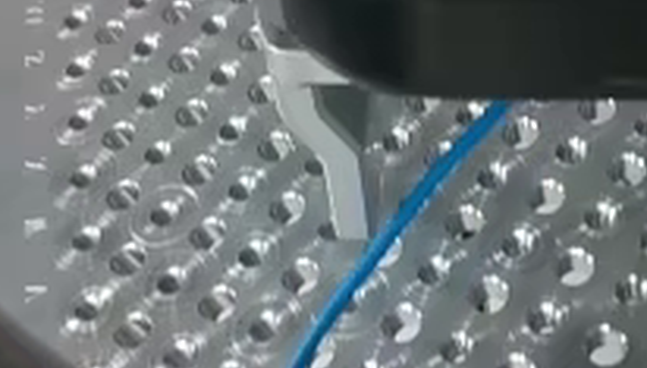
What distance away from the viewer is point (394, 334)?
210 millimetres

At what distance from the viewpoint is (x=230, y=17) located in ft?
0.919

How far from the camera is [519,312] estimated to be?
203 millimetres

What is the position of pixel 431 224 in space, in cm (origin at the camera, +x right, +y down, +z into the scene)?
(2.5, 1.0, 22.2)

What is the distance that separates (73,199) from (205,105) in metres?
0.041

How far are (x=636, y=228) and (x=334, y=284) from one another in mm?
70

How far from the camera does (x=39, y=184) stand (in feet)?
0.867

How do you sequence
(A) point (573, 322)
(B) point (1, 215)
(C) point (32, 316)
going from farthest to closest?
(B) point (1, 215)
(C) point (32, 316)
(A) point (573, 322)

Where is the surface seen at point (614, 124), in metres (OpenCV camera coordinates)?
(0.070, -0.014, 0.223)

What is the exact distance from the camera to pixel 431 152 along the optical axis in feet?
0.768

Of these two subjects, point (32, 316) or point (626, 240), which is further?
point (32, 316)

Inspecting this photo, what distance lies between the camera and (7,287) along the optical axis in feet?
0.813

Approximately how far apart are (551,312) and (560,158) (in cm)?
4.0

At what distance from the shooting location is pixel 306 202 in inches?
9.30

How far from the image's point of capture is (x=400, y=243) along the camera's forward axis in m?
0.222

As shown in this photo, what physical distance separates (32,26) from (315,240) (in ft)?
0.408

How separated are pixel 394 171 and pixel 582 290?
0.057 metres

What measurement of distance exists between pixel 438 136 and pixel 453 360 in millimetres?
60

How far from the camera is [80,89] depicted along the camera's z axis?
11.02 inches

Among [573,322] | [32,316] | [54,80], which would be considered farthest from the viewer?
[54,80]

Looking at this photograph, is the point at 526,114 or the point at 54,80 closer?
the point at 526,114

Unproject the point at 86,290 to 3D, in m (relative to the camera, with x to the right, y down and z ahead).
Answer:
(-0.056, 0.025, 0.240)
